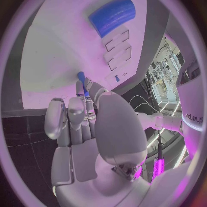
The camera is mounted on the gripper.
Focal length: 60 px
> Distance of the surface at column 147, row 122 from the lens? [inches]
Roughly 12.8 inches from the viewpoint.
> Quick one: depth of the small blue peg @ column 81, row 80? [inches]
4.8 inches or so.
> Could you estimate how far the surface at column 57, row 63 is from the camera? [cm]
8.0 centimetres, roughly.
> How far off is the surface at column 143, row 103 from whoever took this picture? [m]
The depth is 0.636 metres.
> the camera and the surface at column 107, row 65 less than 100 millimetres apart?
Nope
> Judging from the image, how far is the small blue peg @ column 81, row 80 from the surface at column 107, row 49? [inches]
Somewhere around 3.1 inches.
